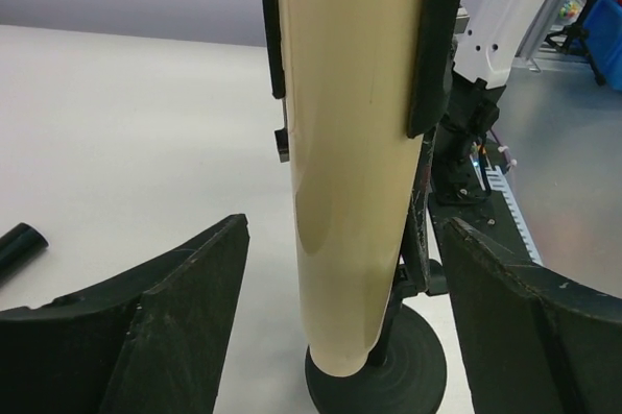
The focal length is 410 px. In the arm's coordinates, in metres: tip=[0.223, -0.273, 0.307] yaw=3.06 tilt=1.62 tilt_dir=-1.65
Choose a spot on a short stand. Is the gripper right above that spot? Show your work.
Short stand: at (398, 389)
Where the gripper would land: (315, 402)
Error right in the picture ~ 0.064 m
Error up in the picture ~ 0.005 m
Picture right, in the arm's axes = (cos(yaw), sin(yaw)) = (cos(3.06), sin(3.06)) = (-0.997, 0.082)
Picture up, in the arm's axes = (-sin(yaw), cos(yaw)) = (-0.082, -0.997)
Move = error right * picture right + error up * picture up = 0.064 * (-0.997, 0.082) + 0.005 * (-0.082, -0.997) = (-0.064, 0.000) m
Target = tip + move = (0.223, -0.273) + (-0.064, 0.000) = (0.159, -0.273) m
Distance to move = sqrt((-0.064)**2 + 0.000**2) = 0.064 m
Lined up (within 0.02 m)? 0.064 >= 0.02, so no
